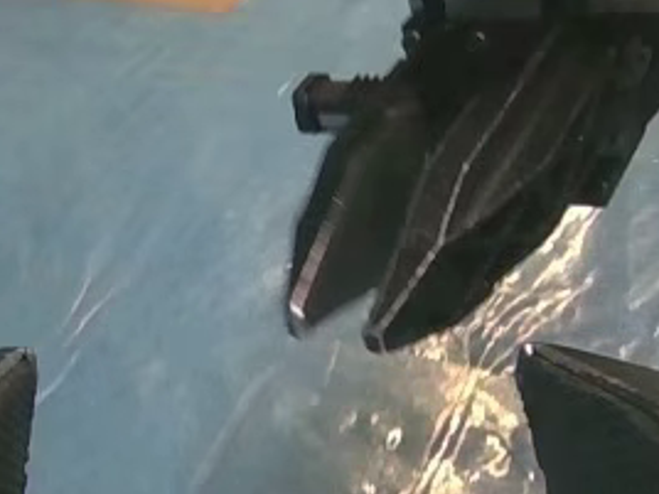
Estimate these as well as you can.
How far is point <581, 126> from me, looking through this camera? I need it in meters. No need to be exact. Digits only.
0.18

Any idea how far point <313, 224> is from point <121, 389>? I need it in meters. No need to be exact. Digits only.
0.15

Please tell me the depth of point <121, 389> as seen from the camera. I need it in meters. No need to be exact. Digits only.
0.29

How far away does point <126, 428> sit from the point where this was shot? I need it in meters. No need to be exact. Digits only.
0.28

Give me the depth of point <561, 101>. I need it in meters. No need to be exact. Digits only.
0.18

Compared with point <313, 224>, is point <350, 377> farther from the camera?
Yep.

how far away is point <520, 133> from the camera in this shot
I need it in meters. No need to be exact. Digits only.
0.17

